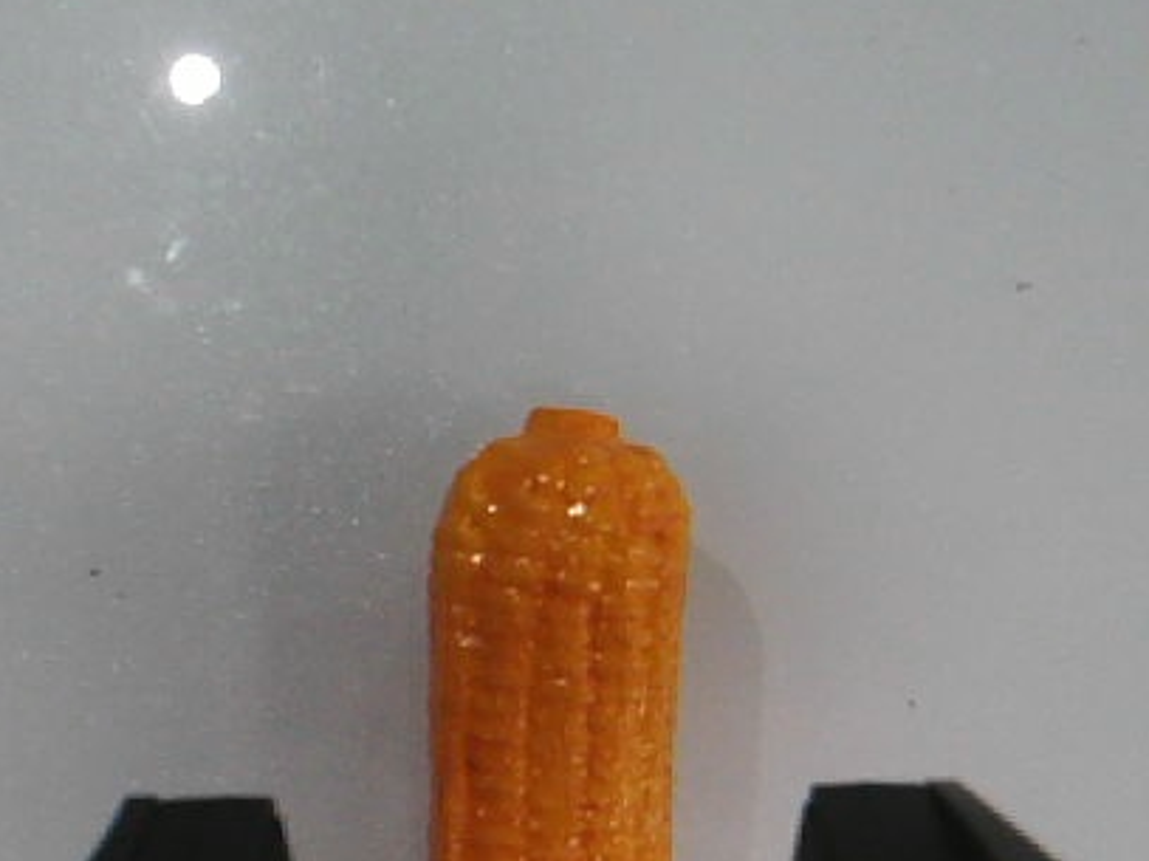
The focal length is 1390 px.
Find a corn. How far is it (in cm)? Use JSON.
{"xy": [560, 551], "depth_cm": 22.9}
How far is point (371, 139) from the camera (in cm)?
28.8
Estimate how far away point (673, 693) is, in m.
0.237
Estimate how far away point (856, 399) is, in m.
0.272
